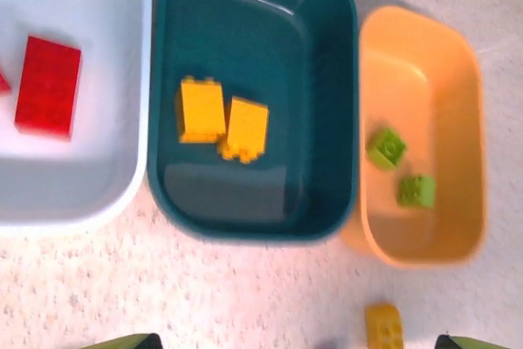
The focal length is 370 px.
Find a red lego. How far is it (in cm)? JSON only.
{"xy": [48, 74], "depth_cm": 25.1}
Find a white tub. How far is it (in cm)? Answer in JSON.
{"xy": [84, 195], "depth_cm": 27.4}
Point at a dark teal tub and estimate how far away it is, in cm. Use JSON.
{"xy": [274, 48], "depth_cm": 35.3}
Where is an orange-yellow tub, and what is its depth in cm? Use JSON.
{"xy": [421, 76], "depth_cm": 43.6}
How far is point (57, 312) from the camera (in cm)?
26.3
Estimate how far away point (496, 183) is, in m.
0.498
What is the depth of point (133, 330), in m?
0.285
